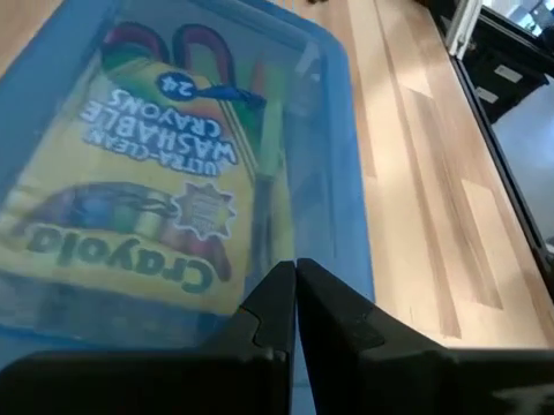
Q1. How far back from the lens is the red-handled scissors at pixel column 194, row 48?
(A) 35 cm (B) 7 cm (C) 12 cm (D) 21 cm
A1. D

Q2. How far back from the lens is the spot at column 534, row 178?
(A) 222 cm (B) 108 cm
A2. A

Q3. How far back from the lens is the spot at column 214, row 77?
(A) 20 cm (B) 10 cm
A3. A

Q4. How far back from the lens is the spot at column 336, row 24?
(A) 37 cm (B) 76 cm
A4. A

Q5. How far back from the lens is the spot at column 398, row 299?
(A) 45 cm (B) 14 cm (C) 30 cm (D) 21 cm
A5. D

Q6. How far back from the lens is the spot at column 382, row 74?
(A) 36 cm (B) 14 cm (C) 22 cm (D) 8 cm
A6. A

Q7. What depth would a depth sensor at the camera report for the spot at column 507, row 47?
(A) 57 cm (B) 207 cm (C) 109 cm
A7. A

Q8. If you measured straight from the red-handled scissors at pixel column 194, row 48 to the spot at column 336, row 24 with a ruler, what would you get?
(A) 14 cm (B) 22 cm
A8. B

